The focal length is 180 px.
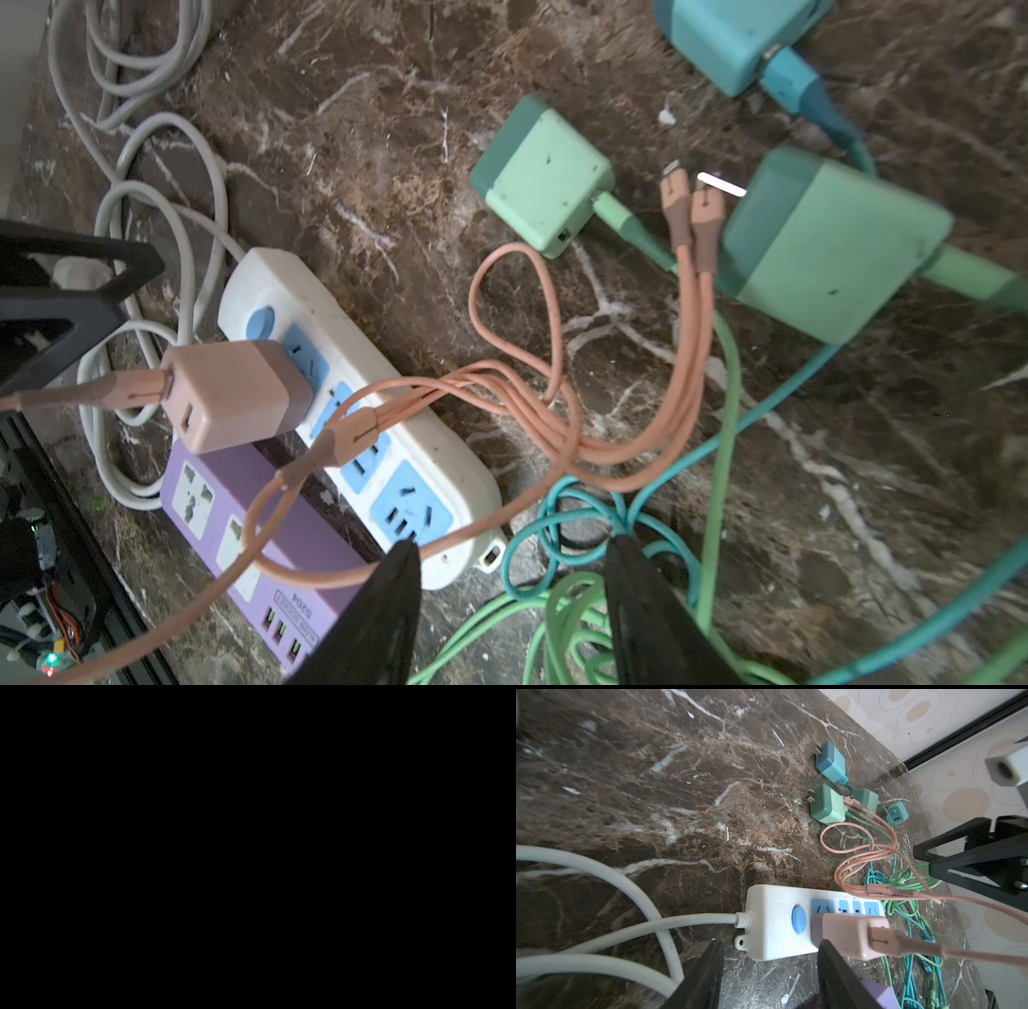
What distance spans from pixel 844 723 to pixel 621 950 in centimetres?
51.9

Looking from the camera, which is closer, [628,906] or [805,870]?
[628,906]

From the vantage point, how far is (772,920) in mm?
135

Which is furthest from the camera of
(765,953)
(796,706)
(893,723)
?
(893,723)

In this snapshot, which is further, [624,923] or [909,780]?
[909,780]

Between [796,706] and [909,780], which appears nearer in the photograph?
[796,706]

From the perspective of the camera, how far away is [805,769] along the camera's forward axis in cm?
26.9

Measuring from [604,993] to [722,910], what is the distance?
7.6cm

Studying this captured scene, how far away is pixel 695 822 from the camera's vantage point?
15.2 centimetres

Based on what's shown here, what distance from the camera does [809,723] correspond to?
0.32m

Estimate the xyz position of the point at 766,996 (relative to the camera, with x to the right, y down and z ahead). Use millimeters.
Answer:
(-2, 114, 147)

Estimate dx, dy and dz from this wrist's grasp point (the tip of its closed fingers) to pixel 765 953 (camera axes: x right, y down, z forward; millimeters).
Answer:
(-2, 18, 32)

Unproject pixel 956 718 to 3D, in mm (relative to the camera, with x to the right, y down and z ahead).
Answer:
(576, -374, 549)

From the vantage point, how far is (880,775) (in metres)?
0.46

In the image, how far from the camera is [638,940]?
0.11 m

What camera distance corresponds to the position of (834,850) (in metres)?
0.25

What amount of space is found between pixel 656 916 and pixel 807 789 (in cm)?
22.6

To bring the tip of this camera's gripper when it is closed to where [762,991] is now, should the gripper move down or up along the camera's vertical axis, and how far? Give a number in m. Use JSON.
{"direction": "down", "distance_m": 0.058}

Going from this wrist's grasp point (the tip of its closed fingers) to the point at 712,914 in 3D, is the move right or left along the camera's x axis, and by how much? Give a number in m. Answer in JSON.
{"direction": "left", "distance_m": 0.040}

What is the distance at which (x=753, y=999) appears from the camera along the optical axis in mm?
141

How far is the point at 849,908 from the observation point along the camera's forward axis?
0.19 m

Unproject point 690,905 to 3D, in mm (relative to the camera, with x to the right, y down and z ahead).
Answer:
(-59, 39, 133)

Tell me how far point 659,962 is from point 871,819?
0.31 meters

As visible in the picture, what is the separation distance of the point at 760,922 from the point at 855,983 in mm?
76

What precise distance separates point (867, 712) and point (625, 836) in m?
0.63

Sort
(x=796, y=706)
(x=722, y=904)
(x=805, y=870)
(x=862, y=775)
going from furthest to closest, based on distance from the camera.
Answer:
(x=862, y=775) → (x=796, y=706) → (x=805, y=870) → (x=722, y=904)

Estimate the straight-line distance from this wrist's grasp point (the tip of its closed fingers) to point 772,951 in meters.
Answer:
0.04
